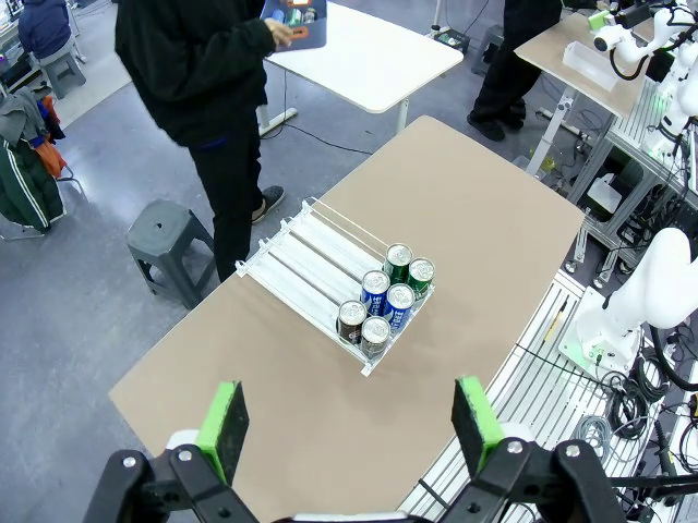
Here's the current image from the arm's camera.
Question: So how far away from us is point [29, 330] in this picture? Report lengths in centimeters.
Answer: ~163.3 cm

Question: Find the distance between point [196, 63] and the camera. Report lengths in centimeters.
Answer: ~81.9 cm

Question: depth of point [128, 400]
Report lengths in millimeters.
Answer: ~715 mm

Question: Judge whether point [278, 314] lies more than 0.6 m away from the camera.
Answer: yes

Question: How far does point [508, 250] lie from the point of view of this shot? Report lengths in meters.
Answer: ~0.935 m

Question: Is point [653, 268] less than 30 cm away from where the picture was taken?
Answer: no

